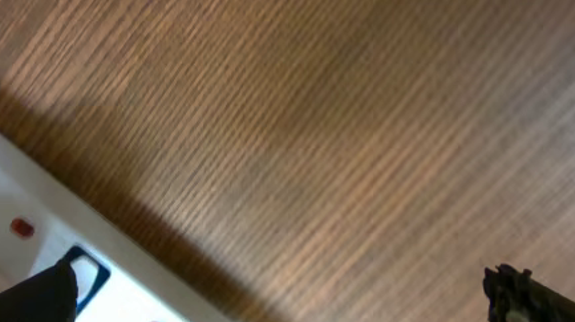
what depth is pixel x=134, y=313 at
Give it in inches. 5.4 in
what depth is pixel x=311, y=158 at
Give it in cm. 14.5 cm
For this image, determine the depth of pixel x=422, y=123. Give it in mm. 140 mm
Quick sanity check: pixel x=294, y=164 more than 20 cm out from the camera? no
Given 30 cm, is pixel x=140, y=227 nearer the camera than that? yes
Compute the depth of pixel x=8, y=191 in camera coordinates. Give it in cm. 13.5 cm
